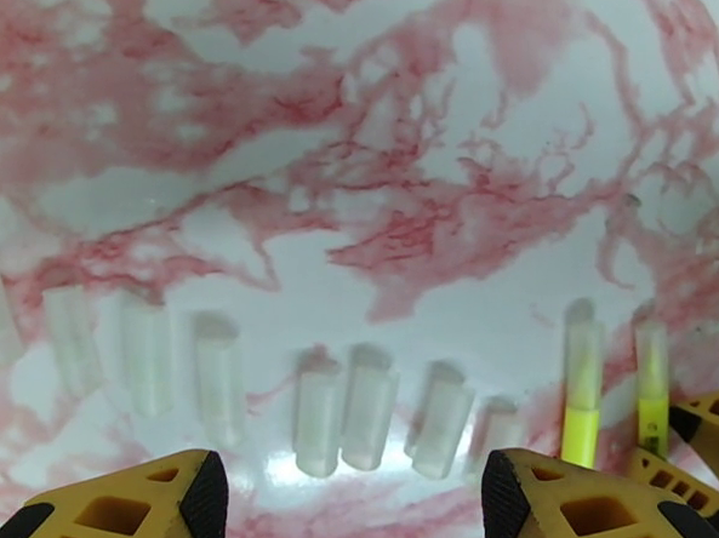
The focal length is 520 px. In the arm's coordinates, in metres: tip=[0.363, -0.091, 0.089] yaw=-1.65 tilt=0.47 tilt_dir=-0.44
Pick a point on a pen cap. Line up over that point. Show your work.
Pen cap: pixel (320, 405)
Going straight down, the gripper lands at: (318, 354)
Offset right in the picture ≈ 0.001 m
Offset up in the picture ≈ -0.020 m
Picture right, in the arm's axes = (cos(yaw), sin(yaw)) = (cos(-1.65), sin(-1.65)) = (-0.079, -0.997)
Picture up, in the arm's axes = (-sin(yaw), cos(yaw)) = (0.997, -0.079)
Move = offset right · picture right + offset up · picture up = 0.001 · (-0.079, -0.997) + (-0.020) · (0.997, -0.079) = (-0.020, 0.001) m
Target = tip + move = (0.363, -0.091) + (-0.020, 0.001) = (0.343, -0.090) m
Length of the move = √((-0.020)² + 0.001²) = 0.02002 m
Lined up before the move (within 0.02 m)? 0.02002 ≥ 0.02, so no
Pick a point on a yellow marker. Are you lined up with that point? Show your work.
Yellow marker: pixel (650, 333)
Going straight down, the gripper lands at: (318, 354)
Offset right in the picture ≈ 0.151 m
Offset up in the picture ≈ -0.007 m, ignoring height (the point only appears above the landing spot because of the viewpoint)
Picture right, in the arm's axes = (cos(yaw), sin(yaw)) = (cos(-1.65), sin(-1.65)) = (-0.079, -0.997)
Picture up, in the arm's axes = (-sin(yaw), cos(yaw)) = (0.997, -0.079)
Move = offset right · picture right + offset up · picture up = 0.151 · (-0.079, -0.997) + (-0.007) · (0.997, -0.079) = (-0.019, -0.150) m
Target = tip + move = (0.363, -0.091) + (-0.019, -0.150) = (0.344, -0.241) m
Length of the move = √((-0.019)² + (-0.150)²) = 0.151 m
Lined up (within 0.02 m)? 0.151 ≥ 0.02, so no
